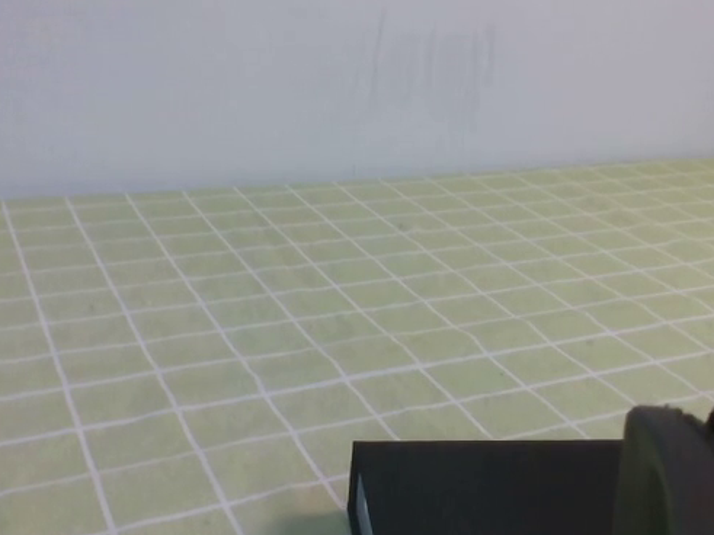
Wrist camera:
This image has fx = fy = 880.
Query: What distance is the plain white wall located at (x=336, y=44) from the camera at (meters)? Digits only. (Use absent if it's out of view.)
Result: 0.769
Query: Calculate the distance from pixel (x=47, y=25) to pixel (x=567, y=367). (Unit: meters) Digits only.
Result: 0.457
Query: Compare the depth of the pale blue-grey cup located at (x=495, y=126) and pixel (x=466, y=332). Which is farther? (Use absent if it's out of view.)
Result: absent
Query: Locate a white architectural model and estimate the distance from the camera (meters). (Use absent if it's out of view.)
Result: absent
